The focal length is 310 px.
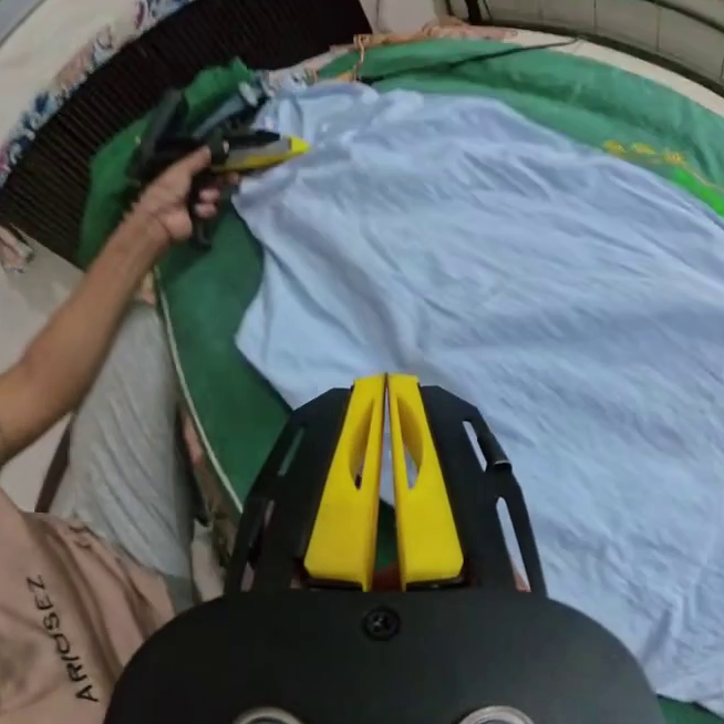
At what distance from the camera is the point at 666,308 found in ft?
0.485

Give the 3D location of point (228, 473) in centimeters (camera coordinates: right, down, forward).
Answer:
(-11.2, 8.9, 23.6)

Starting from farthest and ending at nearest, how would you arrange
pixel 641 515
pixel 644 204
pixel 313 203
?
pixel 313 203, pixel 644 204, pixel 641 515

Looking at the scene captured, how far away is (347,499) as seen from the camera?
7.2 centimetres

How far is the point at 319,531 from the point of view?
0.212 ft

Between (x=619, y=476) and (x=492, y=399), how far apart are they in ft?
0.311

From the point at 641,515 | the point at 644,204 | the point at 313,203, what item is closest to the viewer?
the point at 641,515

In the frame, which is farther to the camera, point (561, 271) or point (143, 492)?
point (143, 492)

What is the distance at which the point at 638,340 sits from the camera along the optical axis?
0.151m

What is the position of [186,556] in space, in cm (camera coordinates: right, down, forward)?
(-25.7, 26.6, 35.1)

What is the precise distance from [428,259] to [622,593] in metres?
0.261

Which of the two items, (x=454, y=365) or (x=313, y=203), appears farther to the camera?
(x=313, y=203)

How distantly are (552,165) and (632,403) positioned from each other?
21.8 cm

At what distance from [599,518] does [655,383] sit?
0.093m

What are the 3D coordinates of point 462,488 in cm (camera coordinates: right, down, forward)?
(2.5, 3.2, 7.1)

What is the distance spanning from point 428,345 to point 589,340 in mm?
106

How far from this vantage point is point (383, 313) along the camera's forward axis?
215 millimetres

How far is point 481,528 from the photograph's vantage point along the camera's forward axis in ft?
0.200

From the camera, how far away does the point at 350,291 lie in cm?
23.4

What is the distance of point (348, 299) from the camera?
23.3cm

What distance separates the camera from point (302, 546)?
61 millimetres

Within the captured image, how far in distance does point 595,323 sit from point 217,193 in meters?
0.412
